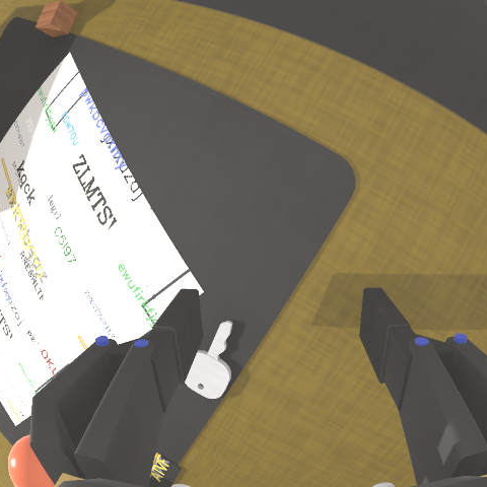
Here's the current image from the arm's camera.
1. Shift needed to aim at the sheet of paper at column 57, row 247, excluding any forward motion (m)?
left: 0.158, up: 0.020
2. if the hand moves 0.02 m straight ahead, does it still fall short of the point at column 329, row 83
Write 1 for yes and 0 for no.
1
3. Tell me the sideways distance I'd have to cover to line up with the key. Give it in m.
left: 0.040
4. From the fingertips, how far forward (along the gripper axis) is the key (m)? Leave out the unit.
0.016
5. From the wrist cam's point of view, where is the ball relative to the gripper's aim, horizontally and vertically (m)?
left: 0.198, down: 0.138
